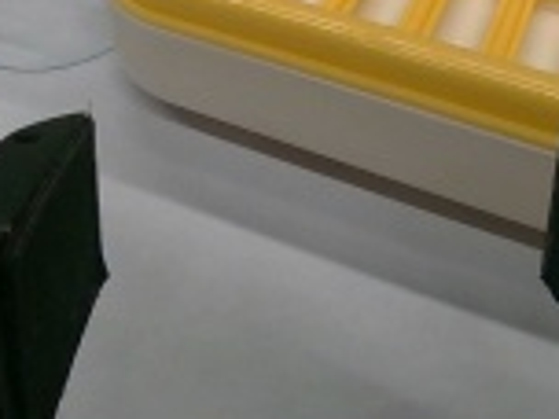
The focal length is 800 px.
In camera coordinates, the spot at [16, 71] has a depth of 17 cm.
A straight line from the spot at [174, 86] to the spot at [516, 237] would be 7 cm long.
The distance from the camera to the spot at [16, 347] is 7 cm.
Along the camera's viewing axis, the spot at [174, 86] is 15 cm out.
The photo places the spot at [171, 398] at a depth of 13 cm.
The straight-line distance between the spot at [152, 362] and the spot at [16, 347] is 6 cm.
